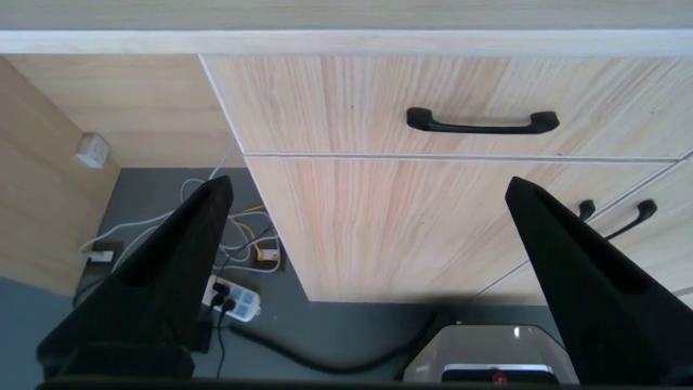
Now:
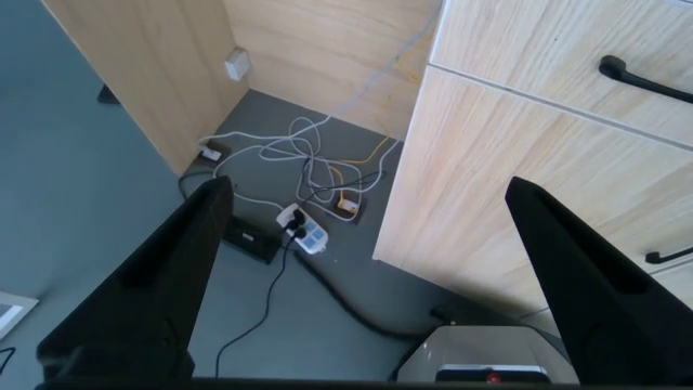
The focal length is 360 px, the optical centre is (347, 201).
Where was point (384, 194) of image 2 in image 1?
hidden
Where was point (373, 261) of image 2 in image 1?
[311, 303]
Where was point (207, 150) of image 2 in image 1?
[95, 254]
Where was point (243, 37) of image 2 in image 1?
[86, 122]
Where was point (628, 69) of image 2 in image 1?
[435, 116]
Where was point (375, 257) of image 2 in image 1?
[310, 299]
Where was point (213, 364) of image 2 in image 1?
out of view
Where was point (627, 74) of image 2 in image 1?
[433, 123]
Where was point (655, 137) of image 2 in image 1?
[493, 157]
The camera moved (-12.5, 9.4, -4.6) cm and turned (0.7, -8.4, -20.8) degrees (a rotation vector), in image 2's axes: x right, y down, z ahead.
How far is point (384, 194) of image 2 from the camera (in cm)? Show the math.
In image 1: hidden, so can't triangulate
Depth ≈ 115.8 cm
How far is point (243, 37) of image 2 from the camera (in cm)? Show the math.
In image 1: (86, 122)
Lens distortion: small
Without the rotation = (86, 122) rotated by (-0.7, 8.4, 20.8) degrees = (198, 62)
Disparity in x = 198 − 243 = -45 px
Pixels from centre = 198 − 347 = -149 px
Depth = (focal length × move right − pixels from centre × move ahead) / disparity = (360 × (-12.5) − (-149) × (-4.6)) / (-45) = (-4500 − 685.4) / (-45) = -5185.4 / (-45) = 115.2 cm
